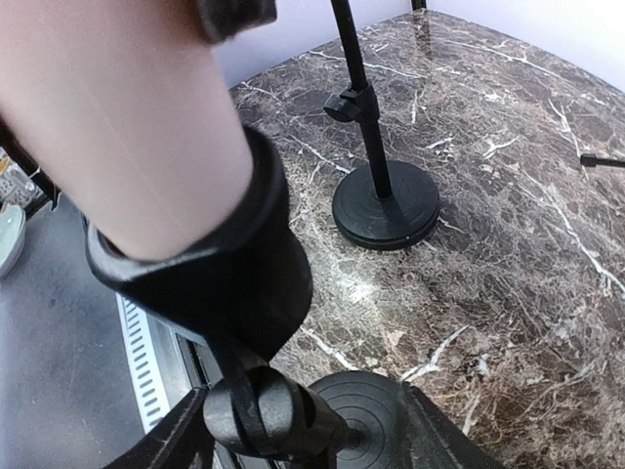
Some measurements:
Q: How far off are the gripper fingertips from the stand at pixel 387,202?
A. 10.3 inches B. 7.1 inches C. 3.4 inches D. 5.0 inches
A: A.
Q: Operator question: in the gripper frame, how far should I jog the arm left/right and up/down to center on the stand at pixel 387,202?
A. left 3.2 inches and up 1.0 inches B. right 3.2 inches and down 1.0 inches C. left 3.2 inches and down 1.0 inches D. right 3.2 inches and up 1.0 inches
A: B.
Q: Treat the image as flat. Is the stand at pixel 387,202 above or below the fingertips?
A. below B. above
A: B.
